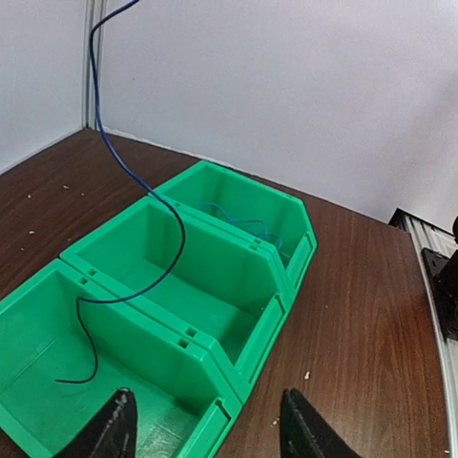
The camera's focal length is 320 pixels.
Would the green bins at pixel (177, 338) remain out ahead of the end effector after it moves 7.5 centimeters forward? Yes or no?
Yes.
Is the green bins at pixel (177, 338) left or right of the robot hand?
left
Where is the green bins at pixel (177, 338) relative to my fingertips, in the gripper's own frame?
Left 2.0 centimeters, then down 5.7 centimeters, then forward 9.5 centimeters.
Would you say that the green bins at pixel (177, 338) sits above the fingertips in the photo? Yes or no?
Yes.
